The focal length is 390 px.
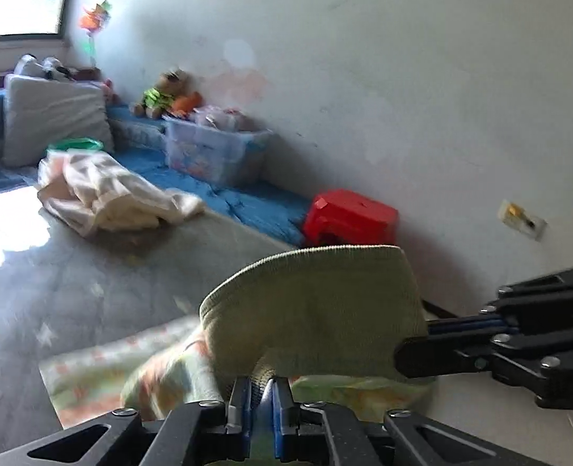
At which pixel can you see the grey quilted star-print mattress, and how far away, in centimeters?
(11, 290), 33.1 centimeters

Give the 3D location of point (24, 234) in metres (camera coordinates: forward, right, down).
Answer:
(0.435, -0.343, -0.010)

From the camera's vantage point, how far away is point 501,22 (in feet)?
3.906

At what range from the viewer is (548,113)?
1.198m

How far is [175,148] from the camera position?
170.2 centimetres

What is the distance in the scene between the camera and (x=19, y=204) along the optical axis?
0.511m

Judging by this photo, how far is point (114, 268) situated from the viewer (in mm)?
412

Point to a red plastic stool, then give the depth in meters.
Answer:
(352, 216), 1.353 meters

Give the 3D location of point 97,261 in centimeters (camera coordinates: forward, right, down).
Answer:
(41.6, -21.7, 2.8)

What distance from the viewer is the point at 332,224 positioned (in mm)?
1388

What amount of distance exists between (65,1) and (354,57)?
228.3cm

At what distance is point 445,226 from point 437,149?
305 mm

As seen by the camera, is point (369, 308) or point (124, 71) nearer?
point (369, 308)

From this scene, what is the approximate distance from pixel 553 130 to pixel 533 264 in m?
0.533

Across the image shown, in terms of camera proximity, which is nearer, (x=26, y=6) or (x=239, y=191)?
(x=239, y=191)

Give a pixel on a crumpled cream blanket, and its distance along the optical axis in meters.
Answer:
(112, 195), 0.458 meters

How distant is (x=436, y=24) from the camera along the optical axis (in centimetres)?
131.4

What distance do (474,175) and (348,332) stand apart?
144.2cm

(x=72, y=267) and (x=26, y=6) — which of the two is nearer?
(x=72, y=267)

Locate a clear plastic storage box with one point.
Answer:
(215, 158)

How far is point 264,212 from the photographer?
146.5 cm

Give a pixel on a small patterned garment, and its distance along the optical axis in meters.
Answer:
[112,369], 0.272 meters
